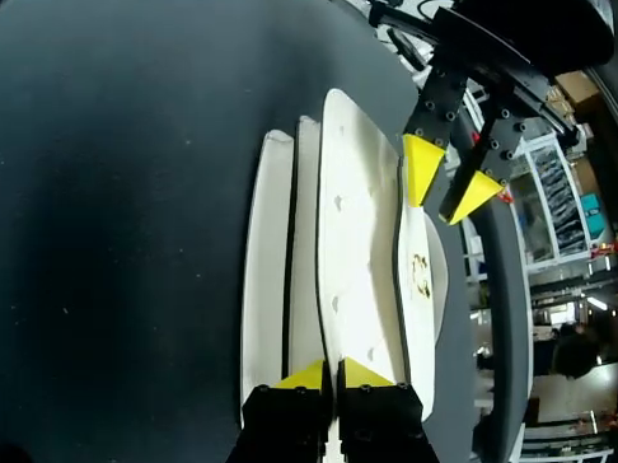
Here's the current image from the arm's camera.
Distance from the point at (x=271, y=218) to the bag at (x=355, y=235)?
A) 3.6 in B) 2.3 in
B
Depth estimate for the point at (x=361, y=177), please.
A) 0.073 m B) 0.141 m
B
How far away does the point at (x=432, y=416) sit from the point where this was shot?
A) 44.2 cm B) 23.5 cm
B
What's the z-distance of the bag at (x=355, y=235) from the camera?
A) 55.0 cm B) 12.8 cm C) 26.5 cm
B
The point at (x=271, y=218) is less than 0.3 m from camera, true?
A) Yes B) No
A
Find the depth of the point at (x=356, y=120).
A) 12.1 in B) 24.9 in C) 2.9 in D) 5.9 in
D
